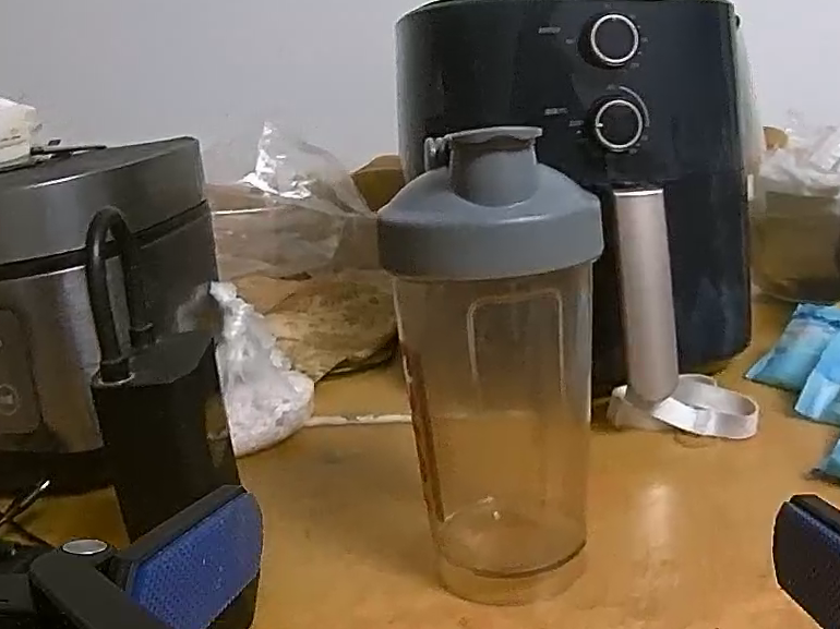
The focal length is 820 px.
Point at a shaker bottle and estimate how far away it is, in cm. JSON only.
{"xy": [489, 242], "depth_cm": 29.5}
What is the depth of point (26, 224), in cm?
39.1
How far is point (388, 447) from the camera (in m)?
0.522
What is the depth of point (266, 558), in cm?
39.1
